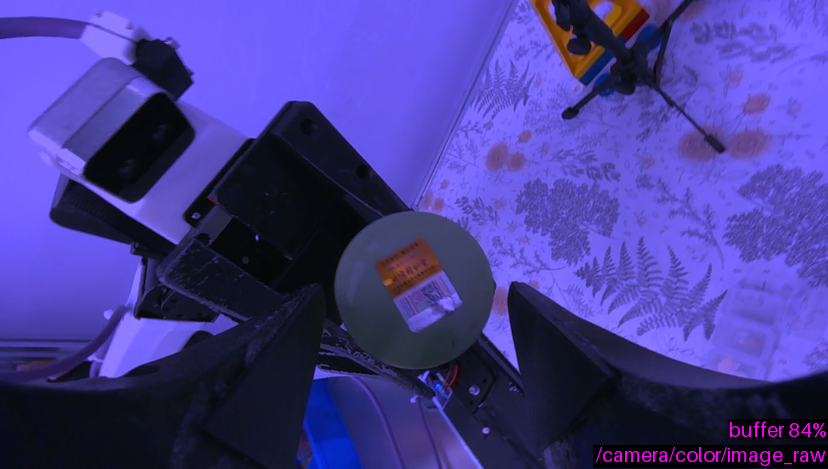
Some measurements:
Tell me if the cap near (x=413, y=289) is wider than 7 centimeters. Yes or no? no
